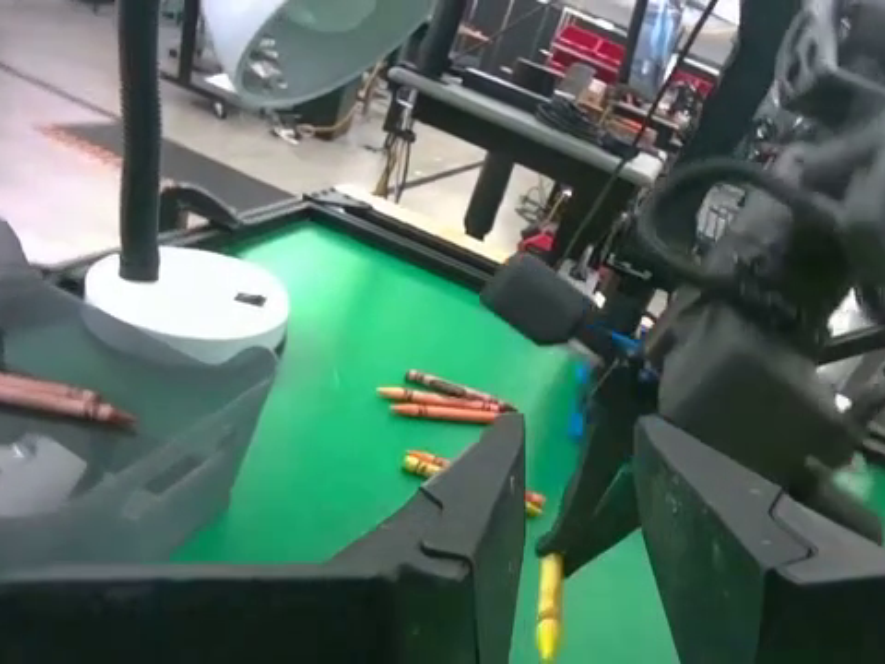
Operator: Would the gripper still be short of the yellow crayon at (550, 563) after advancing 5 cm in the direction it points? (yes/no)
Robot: yes
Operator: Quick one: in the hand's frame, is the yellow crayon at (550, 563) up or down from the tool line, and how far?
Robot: down 12.0 cm
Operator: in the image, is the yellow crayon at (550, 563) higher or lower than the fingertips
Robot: lower
